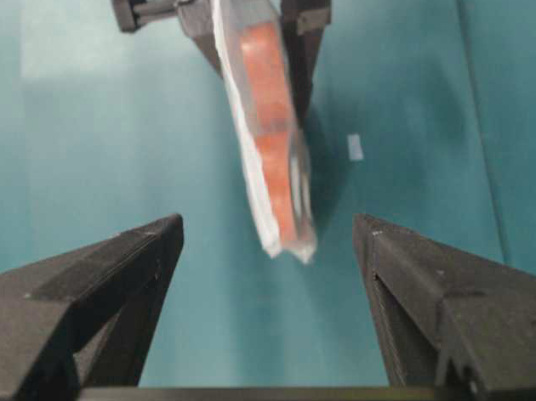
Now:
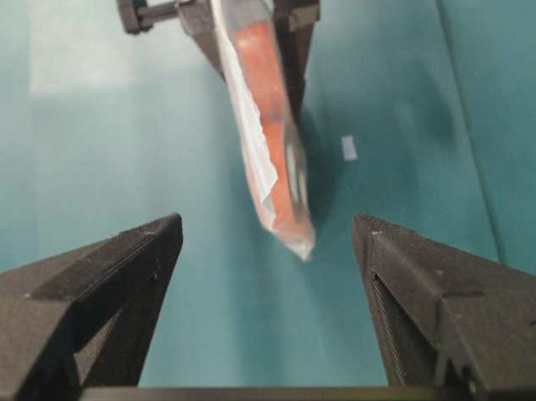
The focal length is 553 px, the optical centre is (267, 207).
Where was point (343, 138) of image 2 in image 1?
[349, 137]
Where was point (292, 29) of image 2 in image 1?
[300, 32]
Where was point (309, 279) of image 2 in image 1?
[310, 281]
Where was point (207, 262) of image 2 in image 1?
[206, 262]
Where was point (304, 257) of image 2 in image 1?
[305, 259]
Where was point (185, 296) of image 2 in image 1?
[184, 296]
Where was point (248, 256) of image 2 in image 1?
[249, 257]
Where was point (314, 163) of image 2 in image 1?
[318, 161]
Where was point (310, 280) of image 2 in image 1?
[312, 283]
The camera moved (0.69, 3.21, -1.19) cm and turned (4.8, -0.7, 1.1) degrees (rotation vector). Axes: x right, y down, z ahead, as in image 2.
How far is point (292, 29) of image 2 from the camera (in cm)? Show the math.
In image 1: (300, 32)
Lens distortion: small
Corrected for the turn = (300, 32) rotated by (-4.8, 0.7, -1.1) degrees = (303, 81)
Shift in y = 81 − 29 = 52 px
Pixels from centre = 81 − 207 = -126 px
Depth = (focal length × move down − pixels from centre × move ahead) ÷ shift = (553 × 3.21 − (-126) × (-1.19)) ÷ 52 = (1775.13 − 149.94) ÷ 52 = 1625.19 ÷ 52 = 31.3 cm
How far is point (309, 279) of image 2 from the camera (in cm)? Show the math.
In image 1: (310, 281)
Lens distortion: small
Corrected for the turn = (310, 281) rotated by (-4.8, 0.7, -1.1) degrees = (319, 328)
Shift in y = 328 − 279 = 49 px
Pixels from centre = 328 − 207 = 121 px
Depth = (focal length × move down − pixels from centre × move ahead) ÷ shift = (553 × 3.21 − 121 × (-1.19)) ÷ 49 = (1775.13 − (-143.99)) ÷ 49 = 1919.12 ÷ 49 = 39.2 cm
